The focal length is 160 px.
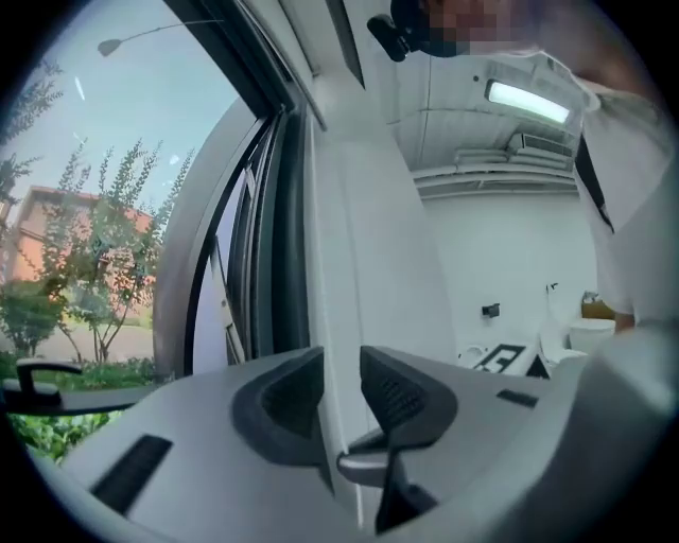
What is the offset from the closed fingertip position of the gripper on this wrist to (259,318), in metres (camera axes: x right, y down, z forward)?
(-0.119, 0.013, 0.090)

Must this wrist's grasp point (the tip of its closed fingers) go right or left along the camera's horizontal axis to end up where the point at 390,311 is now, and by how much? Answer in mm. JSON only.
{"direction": "right", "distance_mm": 69}

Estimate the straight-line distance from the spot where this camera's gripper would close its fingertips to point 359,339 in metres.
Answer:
0.140

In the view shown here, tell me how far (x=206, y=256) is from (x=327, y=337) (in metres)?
0.296

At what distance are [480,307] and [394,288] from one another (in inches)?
79.10

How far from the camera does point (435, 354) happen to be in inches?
7.88

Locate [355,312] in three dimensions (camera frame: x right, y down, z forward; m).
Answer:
(0.024, 0.067, 0.248)

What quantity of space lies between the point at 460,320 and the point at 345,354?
1915 millimetres

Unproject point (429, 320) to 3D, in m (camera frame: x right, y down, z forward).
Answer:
(0.132, 0.075, 0.215)

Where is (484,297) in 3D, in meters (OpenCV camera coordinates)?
(1.680, 0.318, 1.488)

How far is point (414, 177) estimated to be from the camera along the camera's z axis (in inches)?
60.50

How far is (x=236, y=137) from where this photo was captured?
0.303 m

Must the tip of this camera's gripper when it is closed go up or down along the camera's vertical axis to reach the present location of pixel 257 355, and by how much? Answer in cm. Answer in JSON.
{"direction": "down", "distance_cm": 6.1}

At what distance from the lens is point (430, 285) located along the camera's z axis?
22.5cm

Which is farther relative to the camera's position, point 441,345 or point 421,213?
point 421,213

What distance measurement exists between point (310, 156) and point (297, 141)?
53 mm

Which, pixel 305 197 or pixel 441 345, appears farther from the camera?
pixel 305 197

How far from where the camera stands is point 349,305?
0.253 meters

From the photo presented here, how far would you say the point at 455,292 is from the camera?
1617mm

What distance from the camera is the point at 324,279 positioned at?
0.902ft

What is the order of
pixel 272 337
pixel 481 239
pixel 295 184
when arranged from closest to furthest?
pixel 272 337
pixel 295 184
pixel 481 239

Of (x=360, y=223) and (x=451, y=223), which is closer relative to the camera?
(x=360, y=223)

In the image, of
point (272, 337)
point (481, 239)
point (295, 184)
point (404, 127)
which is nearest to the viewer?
point (272, 337)

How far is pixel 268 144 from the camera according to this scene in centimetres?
29.2

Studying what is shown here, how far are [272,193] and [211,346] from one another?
0.329 metres

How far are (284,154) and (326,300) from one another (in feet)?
1.194

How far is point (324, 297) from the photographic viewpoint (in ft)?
0.877
